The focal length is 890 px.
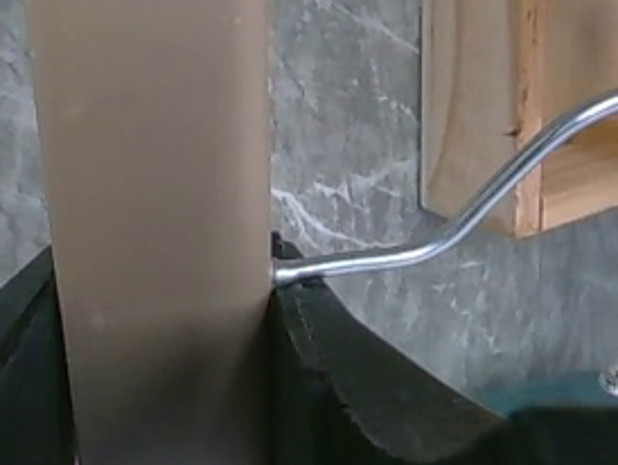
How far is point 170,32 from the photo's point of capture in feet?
0.31

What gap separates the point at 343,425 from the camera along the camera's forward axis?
76mm

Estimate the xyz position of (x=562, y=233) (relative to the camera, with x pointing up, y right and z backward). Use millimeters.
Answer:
(1, 131, -483)

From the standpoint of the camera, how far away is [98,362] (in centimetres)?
11.2

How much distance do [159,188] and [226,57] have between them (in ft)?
0.06

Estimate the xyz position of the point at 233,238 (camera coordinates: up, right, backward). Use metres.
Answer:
(-0.001, -0.009, -0.109)

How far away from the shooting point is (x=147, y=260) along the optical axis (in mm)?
107

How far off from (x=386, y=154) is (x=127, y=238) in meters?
0.29

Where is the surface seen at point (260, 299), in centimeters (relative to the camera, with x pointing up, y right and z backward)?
(-0.8, -0.6, -11.5)

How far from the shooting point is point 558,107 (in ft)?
1.44

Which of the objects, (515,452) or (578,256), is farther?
(578,256)

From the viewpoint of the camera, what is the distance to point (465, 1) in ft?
1.16

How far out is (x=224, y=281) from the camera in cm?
11.1

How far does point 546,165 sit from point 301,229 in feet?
0.38

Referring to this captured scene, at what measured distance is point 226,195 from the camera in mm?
106

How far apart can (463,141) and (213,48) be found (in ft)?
0.94

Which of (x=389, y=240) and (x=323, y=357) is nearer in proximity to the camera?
(x=323, y=357)

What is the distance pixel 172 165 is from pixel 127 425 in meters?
0.04

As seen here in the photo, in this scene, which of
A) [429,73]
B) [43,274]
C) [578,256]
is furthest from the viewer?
[578,256]

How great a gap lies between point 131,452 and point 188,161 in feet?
0.14

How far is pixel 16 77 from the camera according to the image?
0.27 m

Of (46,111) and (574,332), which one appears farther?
(574,332)

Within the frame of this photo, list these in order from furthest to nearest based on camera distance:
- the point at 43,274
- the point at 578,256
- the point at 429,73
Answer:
the point at 578,256
the point at 429,73
the point at 43,274
